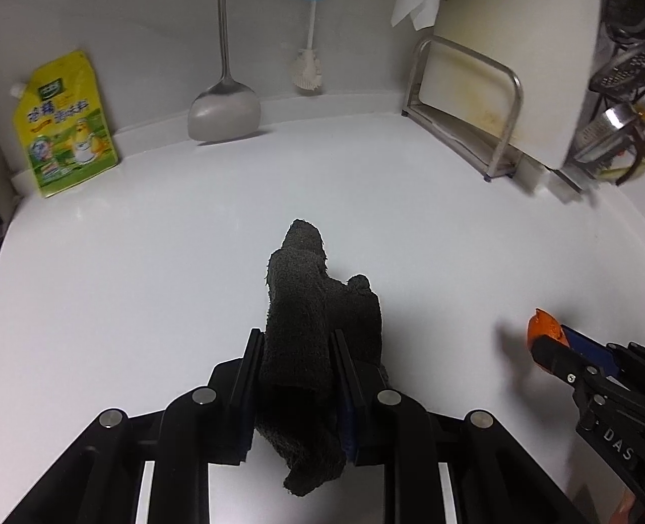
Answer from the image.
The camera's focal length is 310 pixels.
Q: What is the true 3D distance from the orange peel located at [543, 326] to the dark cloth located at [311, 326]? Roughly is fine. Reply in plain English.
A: The distance is about 157 millimetres.
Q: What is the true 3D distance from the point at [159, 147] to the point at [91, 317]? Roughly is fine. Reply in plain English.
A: The distance is about 271 millimetres.
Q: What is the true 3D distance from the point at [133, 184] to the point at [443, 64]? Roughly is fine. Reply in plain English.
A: The distance is about 487 millimetres.
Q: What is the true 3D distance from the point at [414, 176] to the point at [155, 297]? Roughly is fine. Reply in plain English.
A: The distance is about 327 millimetres.
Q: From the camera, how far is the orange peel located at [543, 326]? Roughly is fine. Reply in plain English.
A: About 158 millimetres.
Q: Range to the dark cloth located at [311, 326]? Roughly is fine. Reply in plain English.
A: Around 104 millimetres.
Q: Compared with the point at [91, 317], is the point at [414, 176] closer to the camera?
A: Nope.
